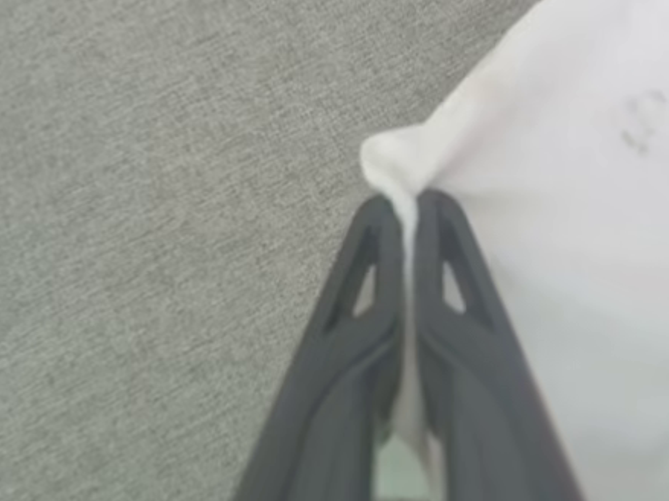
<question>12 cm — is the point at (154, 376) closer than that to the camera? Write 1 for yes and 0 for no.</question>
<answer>0</answer>
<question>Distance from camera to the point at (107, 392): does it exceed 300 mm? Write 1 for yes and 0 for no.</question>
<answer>0</answer>
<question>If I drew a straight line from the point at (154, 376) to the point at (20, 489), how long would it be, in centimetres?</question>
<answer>Around 3.9 cm.</answer>
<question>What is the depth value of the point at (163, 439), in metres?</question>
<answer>Around 0.185 m.</answer>
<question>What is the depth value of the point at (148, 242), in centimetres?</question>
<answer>Around 19.9 cm.</answer>
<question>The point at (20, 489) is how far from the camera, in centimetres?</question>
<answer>Around 18.9 cm.</answer>
